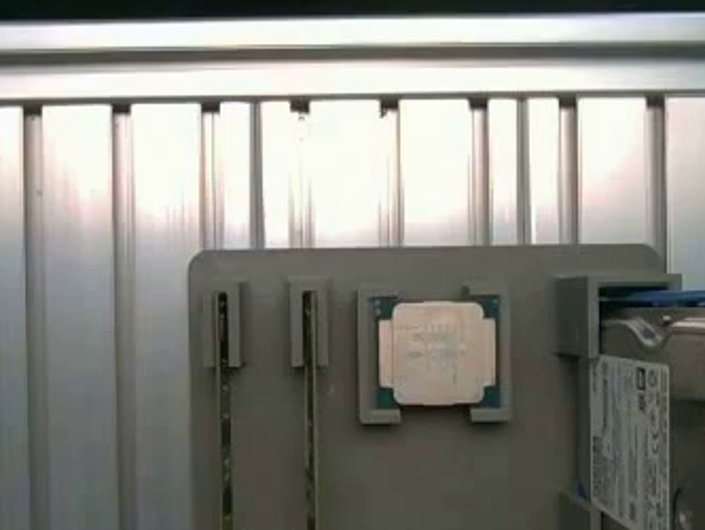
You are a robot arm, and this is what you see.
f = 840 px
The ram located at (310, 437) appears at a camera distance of 13.9 inches.
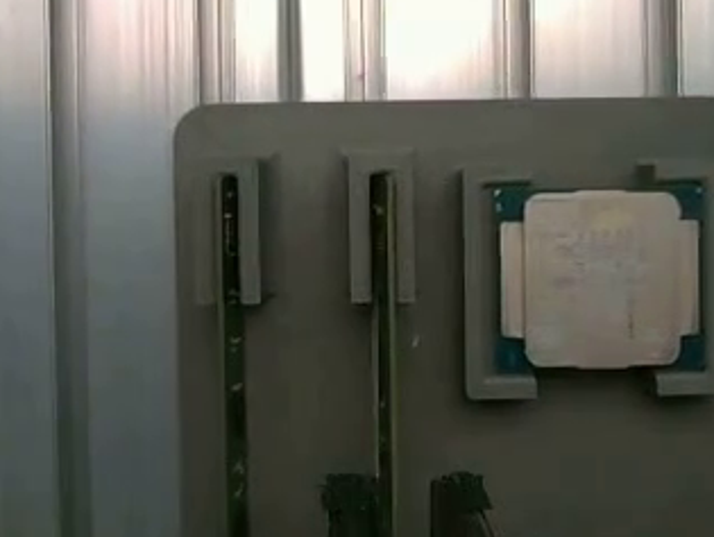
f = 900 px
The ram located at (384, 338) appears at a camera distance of 8.3 inches.
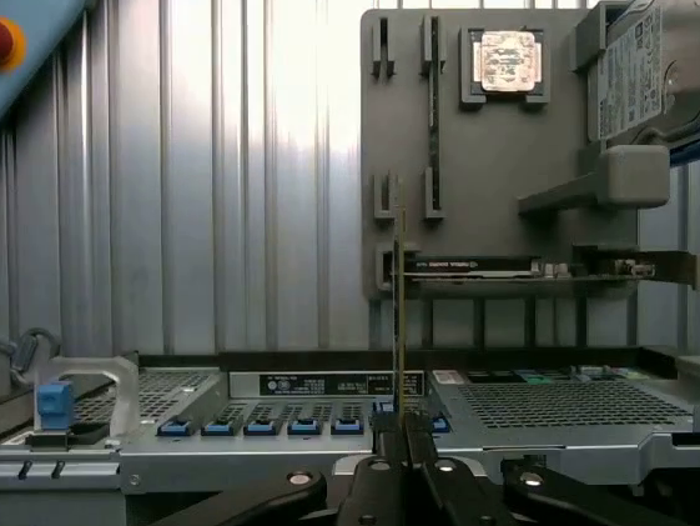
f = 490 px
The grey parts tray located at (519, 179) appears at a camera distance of 14.3 inches.
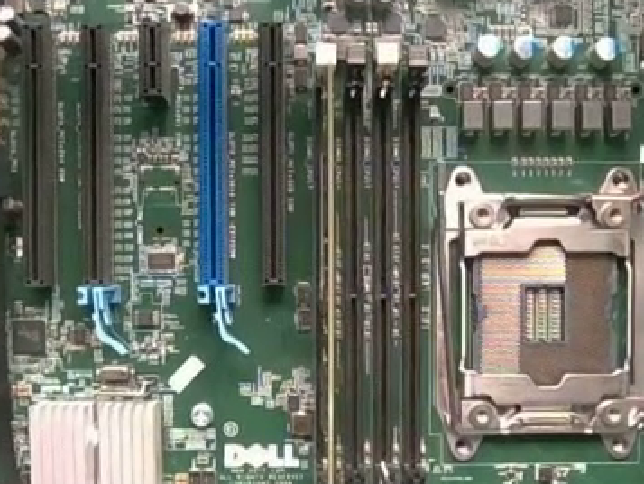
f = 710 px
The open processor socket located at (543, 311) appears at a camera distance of 9.9 inches.
